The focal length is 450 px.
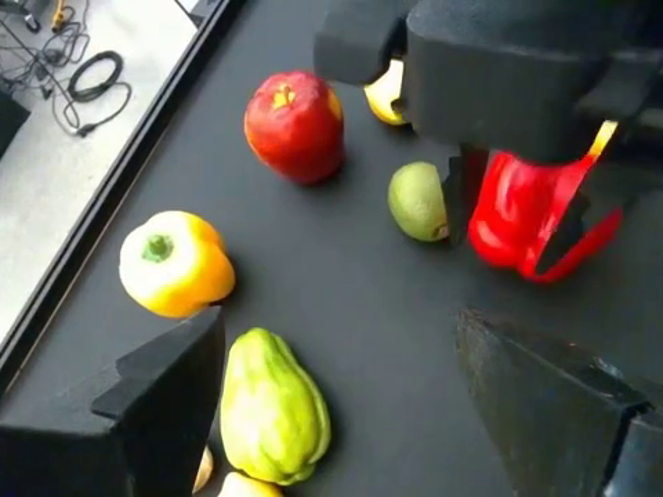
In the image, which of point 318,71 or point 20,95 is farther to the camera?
point 20,95

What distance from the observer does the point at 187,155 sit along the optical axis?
17.72 inches

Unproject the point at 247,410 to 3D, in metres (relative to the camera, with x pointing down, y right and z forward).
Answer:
(0.101, -0.052, 0.274)

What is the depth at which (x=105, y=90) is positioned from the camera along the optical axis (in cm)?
198.1

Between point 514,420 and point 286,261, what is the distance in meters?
0.295

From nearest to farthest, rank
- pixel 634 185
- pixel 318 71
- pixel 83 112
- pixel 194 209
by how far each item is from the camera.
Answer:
pixel 634 185
pixel 318 71
pixel 194 209
pixel 83 112

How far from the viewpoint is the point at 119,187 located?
0.452m

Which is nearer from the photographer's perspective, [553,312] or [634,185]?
[634,185]

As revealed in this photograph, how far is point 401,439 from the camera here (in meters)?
0.294

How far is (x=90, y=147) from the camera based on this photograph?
186.9cm

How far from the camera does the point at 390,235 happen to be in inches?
13.76

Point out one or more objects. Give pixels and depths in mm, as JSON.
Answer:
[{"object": "light green pepper", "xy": [268, 409], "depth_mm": 271}]

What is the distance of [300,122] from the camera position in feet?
1.049

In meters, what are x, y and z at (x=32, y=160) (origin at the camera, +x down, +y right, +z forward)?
(-0.412, -1.399, 1.975)

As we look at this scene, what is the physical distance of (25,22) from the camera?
237.2 cm

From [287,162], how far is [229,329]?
143 mm

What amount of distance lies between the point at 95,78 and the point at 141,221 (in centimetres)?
201.1

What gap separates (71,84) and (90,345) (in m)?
2.174
